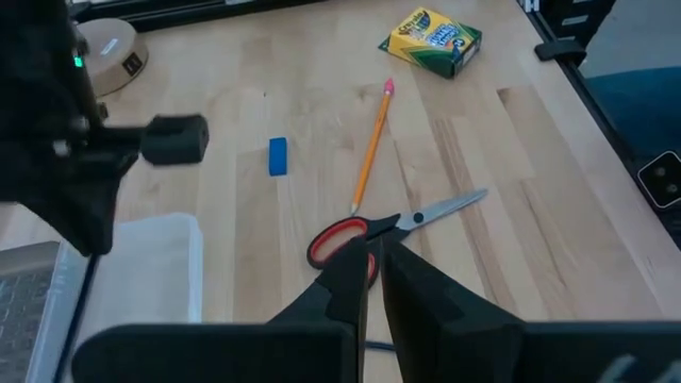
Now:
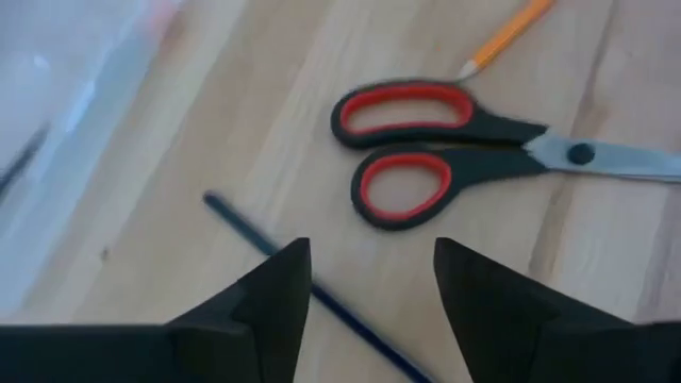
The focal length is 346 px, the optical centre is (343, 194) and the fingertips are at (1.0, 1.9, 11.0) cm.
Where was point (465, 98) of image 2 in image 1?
[360, 219]
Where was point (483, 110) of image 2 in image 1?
[370, 220]
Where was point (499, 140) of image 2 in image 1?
[384, 229]
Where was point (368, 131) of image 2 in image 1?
[327, 256]
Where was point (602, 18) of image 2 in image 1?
[395, 158]
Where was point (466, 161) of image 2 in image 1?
[376, 246]
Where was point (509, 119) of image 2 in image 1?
[383, 218]
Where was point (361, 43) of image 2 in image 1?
[301, 219]
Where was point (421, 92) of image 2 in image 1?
[341, 226]
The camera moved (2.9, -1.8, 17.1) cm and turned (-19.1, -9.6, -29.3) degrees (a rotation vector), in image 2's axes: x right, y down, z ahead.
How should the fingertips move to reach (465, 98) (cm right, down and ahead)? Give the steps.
Same point in image 1: (360, 219)
Lens distortion: small
With the camera's turn undone = (360, 219) rotated by (19.1, 9.6, 29.3) degrees = (433, 127)
Disparity in x = 433 - 465 = -32 px
Pixels from centre = 433 - 343 = 90 px
Depth = (focal length * move right - pixels from centre * move ahead) / disparity = (346 * 2.9 - 90 * 17.1) / (-32) = (1003.4 - 1539) / (-32) = -535.6 / (-32) = 16.7 cm
Right of the camera = (x - centre x) * depth / focal length = (465 - 343) * 16.7 / 346 = 5.9 cm
Down from the camera = (y - centre y) * depth / focal length = (98 - 194) * 16.7 / 346 = -4.6 cm
Offset = (right, down, depth) - fingertips = (5.9, -4.6, 16.7) - (1.0, 1.9, 11.0) = (4.9, -6.5, 5.7) cm
Would closing now pinch that exact spot? no
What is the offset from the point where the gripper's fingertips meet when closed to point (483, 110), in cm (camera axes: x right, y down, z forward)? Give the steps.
Same point in image 1: (370, 220)
Lens distortion: small
With the camera's turn undone = (370, 220) rotated by (19.1, 9.6, 29.3) degrees = (442, 133)
Disparity in x = 442 - 483 = -41 px
Pixels from centre = 442 - 343 = 99 px
Depth = (focal length * move right - pixels from centre * move ahead) / disparity = (346 * 2.9 - 99 * 17.1) / (-41) = (1003.4 - 1692.9) / (-41) = -689.5 / (-41) = 16.8 cm
Right of the camera ≈ 6.9 cm
Down from the camera ≈ -4.2 cm
Offset = (right, down, depth) - fingertips = (6.9, -4.2, 16.8) - (1.0, 1.9, 11.0) = (5.9, -6.1, 5.8) cm
Would closing now pinch that exact spot? no
